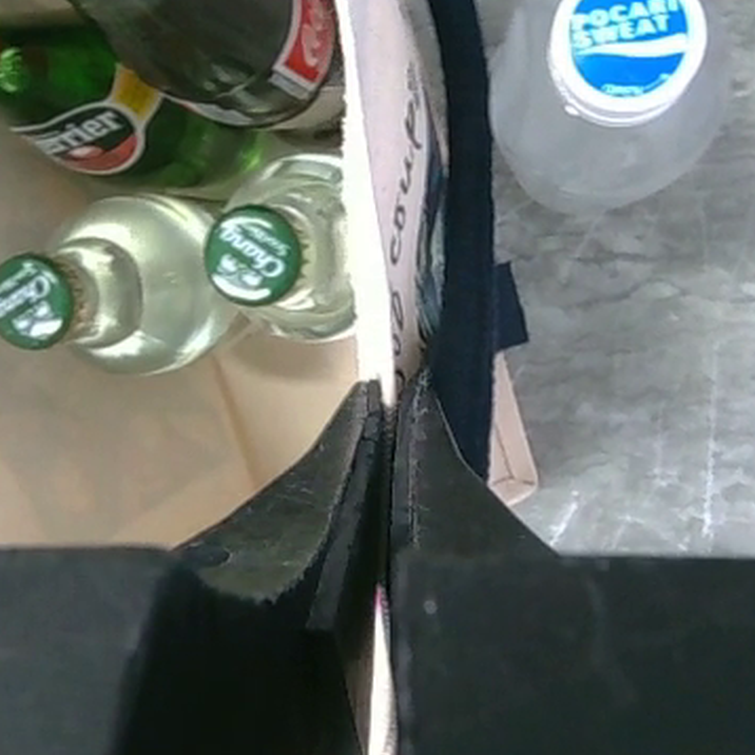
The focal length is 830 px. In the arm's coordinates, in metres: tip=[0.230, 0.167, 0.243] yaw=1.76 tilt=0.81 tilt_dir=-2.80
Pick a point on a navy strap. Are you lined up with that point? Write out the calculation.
Navy strap: pixel (460, 199)
Where the gripper would land if lowered vertically: (495, 303)
Error right in the picture ≈ -0.001 m
Error up in the picture ≈ 0.040 m
Picture right, in the arm's axes = (cos(yaw), sin(yaw)) = (cos(1.76), sin(1.76)) = (-0.188, 0.982)
Picture up, in the arm's axes = (-sin(yaw), cos(yaw)) = (-0.982, -0.188)
Move = error right × picture right + error up × picture up = -0.001 × (-0.188, 0.982) + 0.040 × (-0.982, -0.188) = (-0.039, -0.009) m
Target = tip + move = (0.230, 0.167) + (-0.039, -0.009) = (0.191, 0.158) m
Distance to move = √((-0.039)² + (-0.009)²) = 0.040 m
Lined up (within 0.02 m)? 0.040 ≥ 0.02, so no
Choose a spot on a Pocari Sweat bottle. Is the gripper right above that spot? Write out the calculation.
Pocari Sweat bottle: pixel (616, 76)
Where the gripper would land if lowered vertically: (495, 303)
Error right in the picture ≈ 0.039 m
Error up in the picture ≈ 0.062 m
Picture right, in the arm's axes = (cos(yaw), sin(yaw)) = (cos(1.76), sin(1.76)) = (-0.188, 0.982)
Picture up, in the arm's axes = (-sin(yaw), cos(yaw)) = (-0.982, -0.188)
Move = error right × picture right + error up × picture up = 0.039 × (-0.188, 0.982) + 0.062 × (-0.982, -0.188) = (-0.068, 0.027) m
Target = tip + move = (0.230, 0.167) + (-0.068, 0.027) = (0.162, 0.194) m
Distance to move = √((-0.068)² + 0.027²) = 0.073 m
Lined up (within 0.02 m)? 0.073 ≥ 0.02, so no
